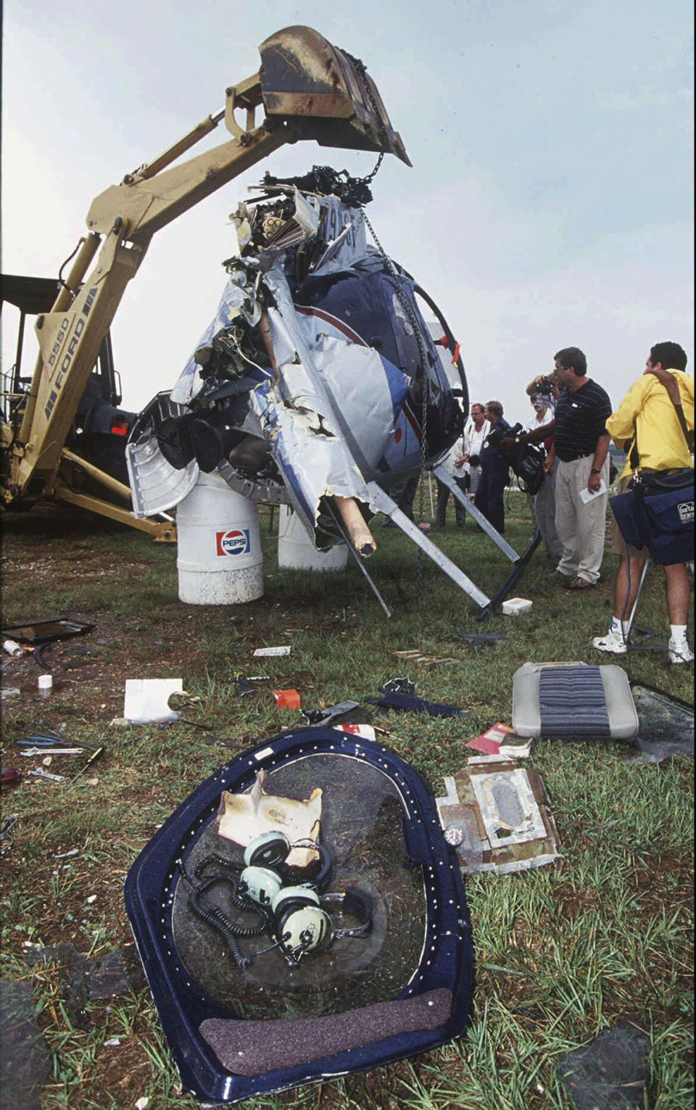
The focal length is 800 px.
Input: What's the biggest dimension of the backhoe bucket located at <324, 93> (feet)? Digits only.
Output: 2.5
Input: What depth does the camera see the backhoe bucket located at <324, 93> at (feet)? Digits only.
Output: 10.6
